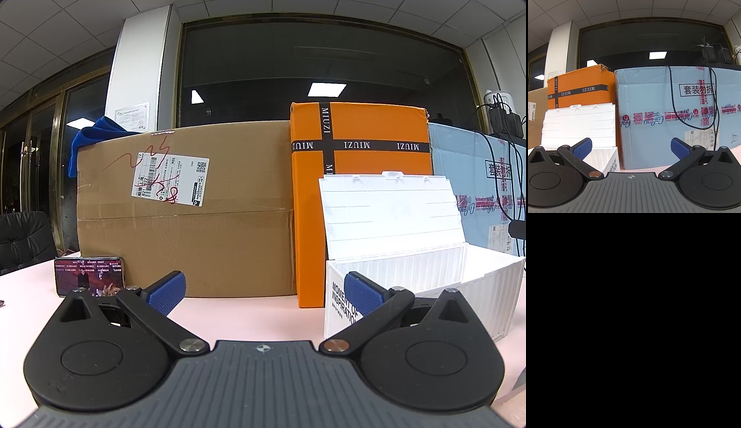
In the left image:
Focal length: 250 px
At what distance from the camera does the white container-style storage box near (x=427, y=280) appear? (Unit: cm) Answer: 25.2
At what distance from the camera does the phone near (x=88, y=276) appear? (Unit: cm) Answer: 35.3
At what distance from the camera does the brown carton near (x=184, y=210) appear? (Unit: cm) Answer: 37.4
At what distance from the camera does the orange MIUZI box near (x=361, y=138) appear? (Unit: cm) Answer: 30.0
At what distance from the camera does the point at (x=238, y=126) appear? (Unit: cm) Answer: 36.7
